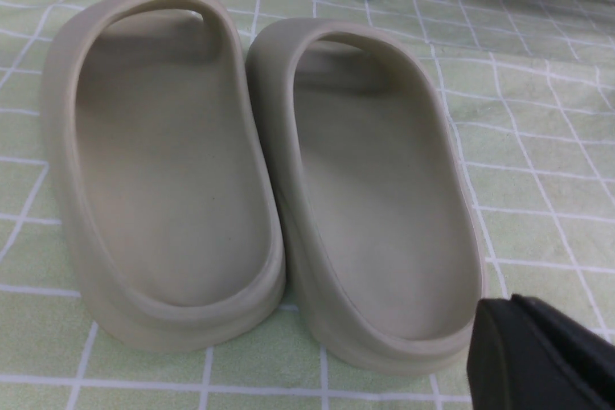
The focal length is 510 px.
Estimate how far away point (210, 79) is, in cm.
29.1
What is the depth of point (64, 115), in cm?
23.5
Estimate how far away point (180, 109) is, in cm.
28.4
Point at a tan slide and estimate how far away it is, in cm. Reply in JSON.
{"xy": [161, 178], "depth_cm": 25.4}
